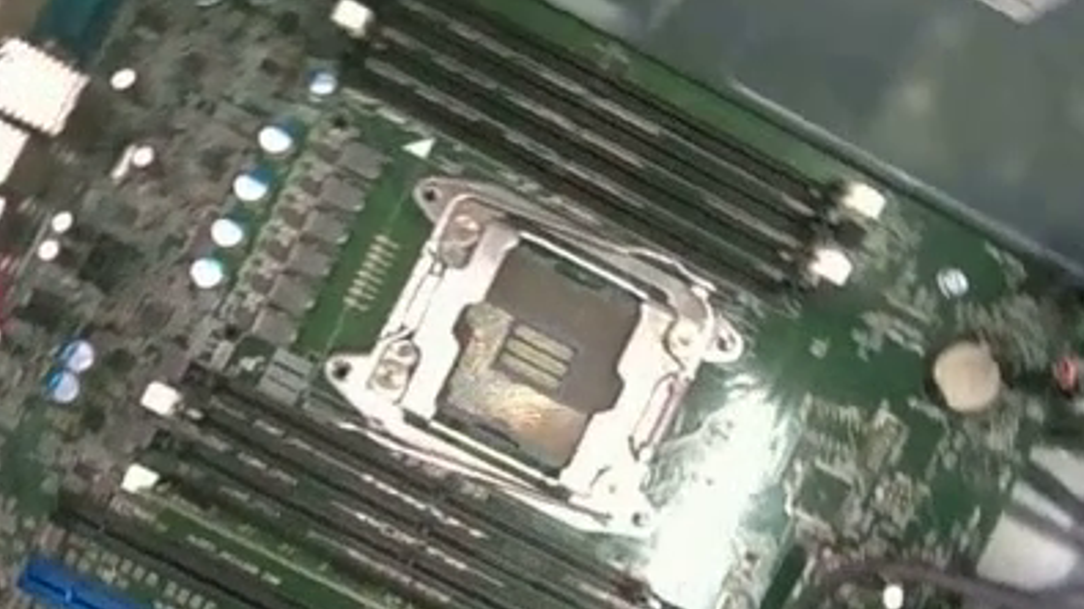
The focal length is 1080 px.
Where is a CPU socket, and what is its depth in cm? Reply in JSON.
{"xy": [536, 355], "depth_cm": 30.5}
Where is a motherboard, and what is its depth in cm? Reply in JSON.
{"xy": [440, 377], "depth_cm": 29.9}
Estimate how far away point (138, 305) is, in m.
0.301
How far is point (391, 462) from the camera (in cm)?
30.0
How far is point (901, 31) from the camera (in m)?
0.236
